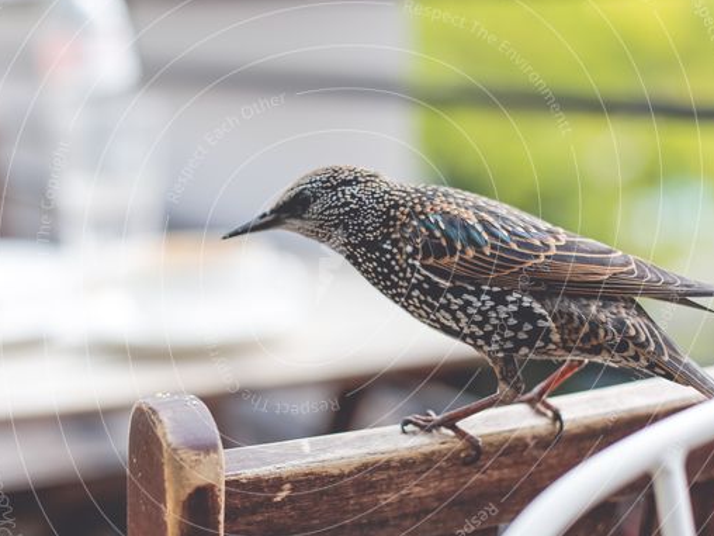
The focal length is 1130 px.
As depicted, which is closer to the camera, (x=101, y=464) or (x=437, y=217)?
(x=437, y=217)

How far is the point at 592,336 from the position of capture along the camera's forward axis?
0.54m

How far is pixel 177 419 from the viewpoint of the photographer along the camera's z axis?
0.44 metres

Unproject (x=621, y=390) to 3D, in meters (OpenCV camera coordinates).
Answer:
(0.13, 0.06, 0.56)

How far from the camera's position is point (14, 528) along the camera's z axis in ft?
4.97

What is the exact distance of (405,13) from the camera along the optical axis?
111cm

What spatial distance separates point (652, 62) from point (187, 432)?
3.81 ft

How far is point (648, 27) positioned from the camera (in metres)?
1.21

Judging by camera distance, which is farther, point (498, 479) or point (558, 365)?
point (558, 365)

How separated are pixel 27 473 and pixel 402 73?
2.25 ft

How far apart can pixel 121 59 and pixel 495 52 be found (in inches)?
18.9

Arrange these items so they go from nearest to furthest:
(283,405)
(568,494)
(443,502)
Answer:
(568,494), (443,502), (283,405)

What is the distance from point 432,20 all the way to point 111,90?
385 mm

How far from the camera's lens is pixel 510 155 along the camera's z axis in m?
0.87

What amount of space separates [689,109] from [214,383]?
1.74 feet

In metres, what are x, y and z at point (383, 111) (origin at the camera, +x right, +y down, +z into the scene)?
(0.03, -0.17, 1.25)

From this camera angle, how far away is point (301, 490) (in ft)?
1.52

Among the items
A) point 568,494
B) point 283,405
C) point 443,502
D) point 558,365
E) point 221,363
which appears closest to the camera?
point 568,494

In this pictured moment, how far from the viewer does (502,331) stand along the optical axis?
540 mm

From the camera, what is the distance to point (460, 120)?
0.98 m

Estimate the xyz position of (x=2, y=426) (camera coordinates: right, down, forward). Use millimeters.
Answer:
(-346, 155, 1090)

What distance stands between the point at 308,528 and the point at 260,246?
0.83 m

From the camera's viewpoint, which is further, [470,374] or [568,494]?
[470,374]
